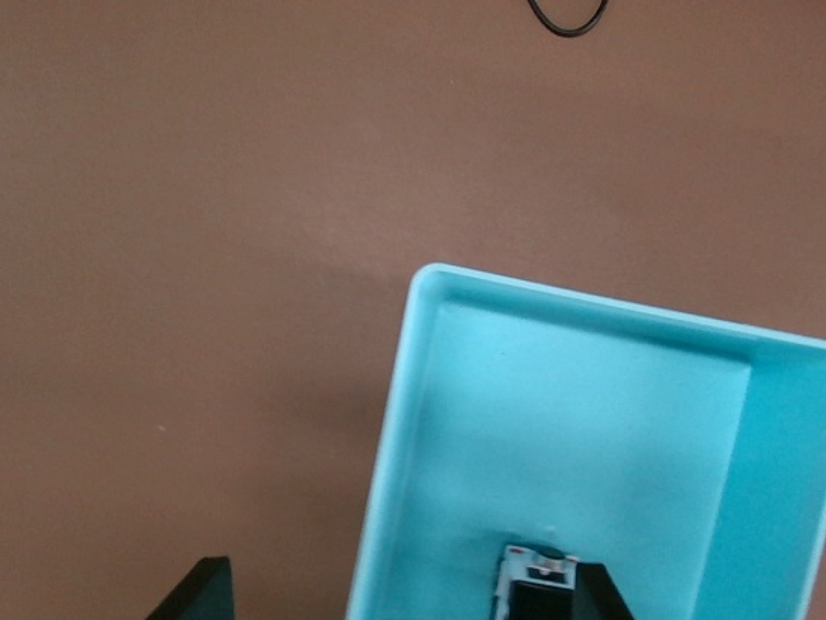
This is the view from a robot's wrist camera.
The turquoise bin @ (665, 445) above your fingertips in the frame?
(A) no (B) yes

B

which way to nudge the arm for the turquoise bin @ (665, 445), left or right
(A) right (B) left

A

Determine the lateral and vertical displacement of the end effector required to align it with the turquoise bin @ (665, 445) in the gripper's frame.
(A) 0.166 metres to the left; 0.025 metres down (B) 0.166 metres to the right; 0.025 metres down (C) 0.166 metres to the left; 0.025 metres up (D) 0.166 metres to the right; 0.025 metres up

B

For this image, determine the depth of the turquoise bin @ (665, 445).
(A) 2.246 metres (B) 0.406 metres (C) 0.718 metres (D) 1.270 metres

B

